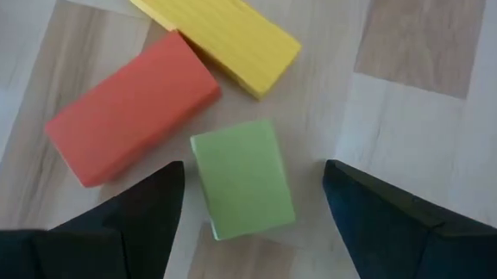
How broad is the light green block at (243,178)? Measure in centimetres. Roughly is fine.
3 centimetres

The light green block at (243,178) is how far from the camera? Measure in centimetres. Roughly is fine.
9 centimetres

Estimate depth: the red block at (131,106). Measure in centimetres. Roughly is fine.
10 centimetres

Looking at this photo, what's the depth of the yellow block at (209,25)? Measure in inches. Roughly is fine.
4 inches

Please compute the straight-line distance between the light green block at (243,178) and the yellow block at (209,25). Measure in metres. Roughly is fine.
0.06 metres

